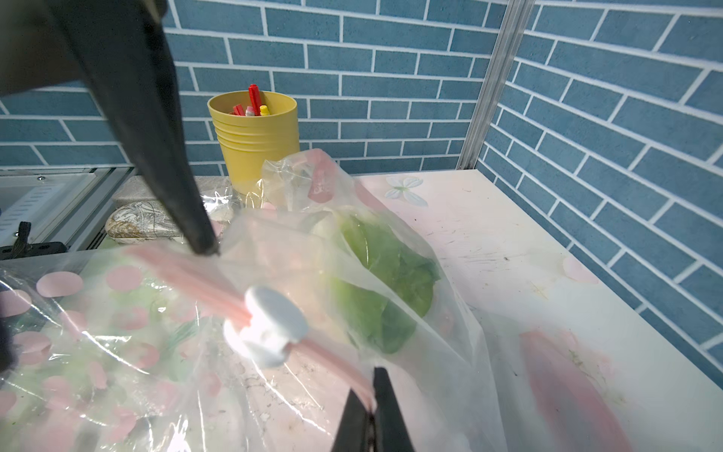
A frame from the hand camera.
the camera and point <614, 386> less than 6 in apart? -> No
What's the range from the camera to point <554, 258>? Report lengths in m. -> Around 0.424 m
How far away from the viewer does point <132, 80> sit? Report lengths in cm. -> Around 6.9 cm
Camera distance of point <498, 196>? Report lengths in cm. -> Around 55.7 cm
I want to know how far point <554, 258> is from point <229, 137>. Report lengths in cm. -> Around 52.2 cm
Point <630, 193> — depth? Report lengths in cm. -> Around 35.7 cm
